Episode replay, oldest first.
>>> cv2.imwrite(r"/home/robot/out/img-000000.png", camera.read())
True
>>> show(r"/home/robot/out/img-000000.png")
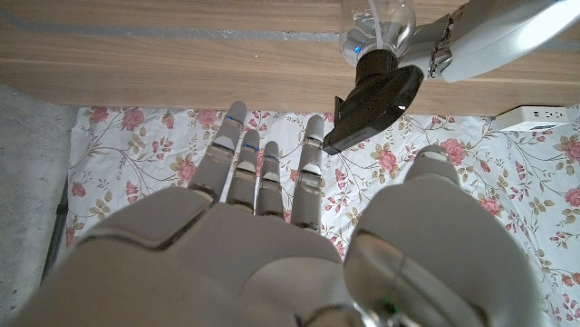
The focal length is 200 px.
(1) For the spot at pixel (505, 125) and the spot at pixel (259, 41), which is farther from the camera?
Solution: The spot at pixel (505, 125)
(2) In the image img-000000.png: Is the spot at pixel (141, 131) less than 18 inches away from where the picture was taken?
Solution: No
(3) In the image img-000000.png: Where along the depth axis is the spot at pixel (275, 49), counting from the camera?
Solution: About 14.3 inches
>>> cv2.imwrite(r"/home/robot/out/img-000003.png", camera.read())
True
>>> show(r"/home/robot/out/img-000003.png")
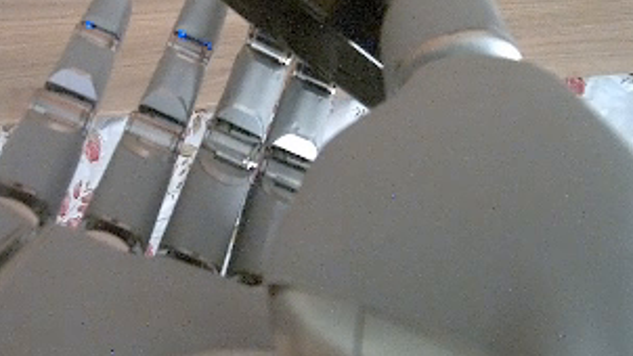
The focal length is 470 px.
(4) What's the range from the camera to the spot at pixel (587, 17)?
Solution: About 18.6 inches
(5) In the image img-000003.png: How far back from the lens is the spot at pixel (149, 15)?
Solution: About 15.0 inches
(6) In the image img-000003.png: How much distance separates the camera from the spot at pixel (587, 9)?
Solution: About 18.1 inches
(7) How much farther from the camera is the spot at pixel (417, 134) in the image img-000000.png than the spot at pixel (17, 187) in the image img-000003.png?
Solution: 20.7 inches
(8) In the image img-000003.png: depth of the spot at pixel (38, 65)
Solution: About 16.9 inches
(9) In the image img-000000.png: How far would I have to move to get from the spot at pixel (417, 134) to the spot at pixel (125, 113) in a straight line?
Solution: About 33.8 inches
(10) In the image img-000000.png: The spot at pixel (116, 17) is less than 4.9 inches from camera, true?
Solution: No
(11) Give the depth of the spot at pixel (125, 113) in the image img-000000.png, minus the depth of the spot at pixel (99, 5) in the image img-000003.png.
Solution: 17.2 inches
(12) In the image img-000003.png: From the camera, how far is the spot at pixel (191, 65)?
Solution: About 5.2 inches
